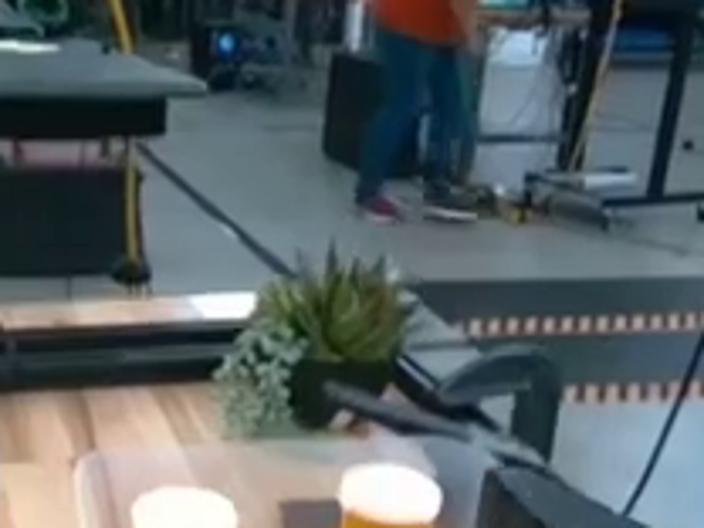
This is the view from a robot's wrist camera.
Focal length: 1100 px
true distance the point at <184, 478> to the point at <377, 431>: 9.2 inches.
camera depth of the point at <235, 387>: 28.0 inches.
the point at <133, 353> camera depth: 30.7 inches.
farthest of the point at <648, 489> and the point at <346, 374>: The point at <648, 489>.
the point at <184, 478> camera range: 20.6 inches.
